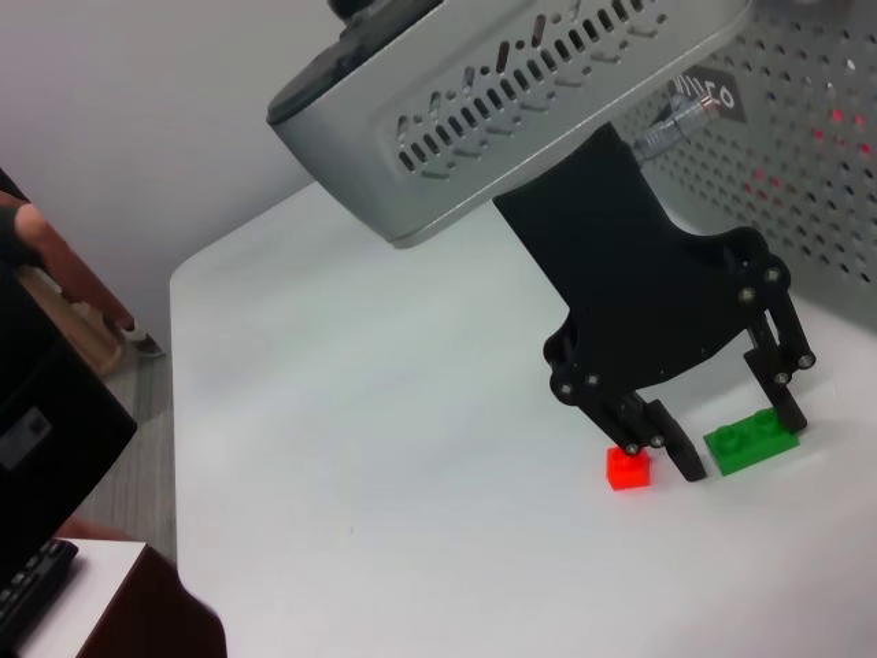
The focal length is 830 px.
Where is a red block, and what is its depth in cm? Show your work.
Position in the image: (631, 466)
Edge pixels: (606, 468), (650, 468)
Apparent size = 650 - 606 = 44 px
Physical size ≈ 1.7 cm
Depth = focal length · physical size / apparent size = 830 · 1.7 / 44 = 32.1 cm
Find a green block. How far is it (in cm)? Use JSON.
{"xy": [748, 439], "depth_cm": 32.3}
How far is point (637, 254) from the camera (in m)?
0.261
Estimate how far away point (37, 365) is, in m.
0.703
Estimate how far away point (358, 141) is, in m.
0.207
